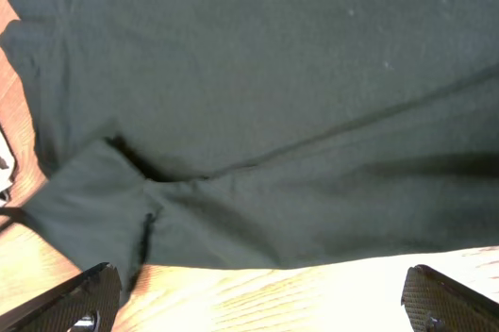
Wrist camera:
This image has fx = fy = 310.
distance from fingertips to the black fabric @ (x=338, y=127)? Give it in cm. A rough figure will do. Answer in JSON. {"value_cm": 18}
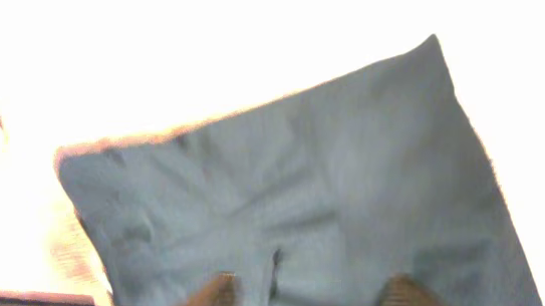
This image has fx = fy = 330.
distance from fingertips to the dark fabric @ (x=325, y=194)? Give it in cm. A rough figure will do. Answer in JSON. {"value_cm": 15}
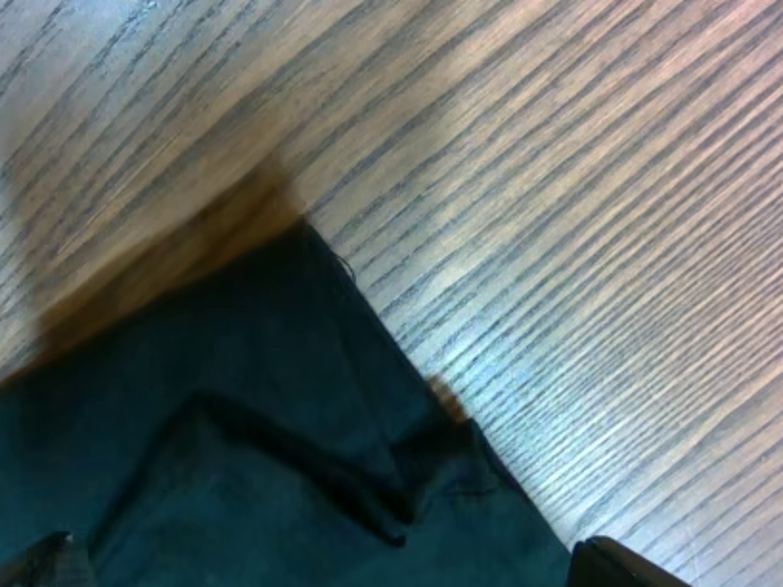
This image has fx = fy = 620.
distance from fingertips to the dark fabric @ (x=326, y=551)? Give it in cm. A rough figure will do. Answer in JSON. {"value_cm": 9}
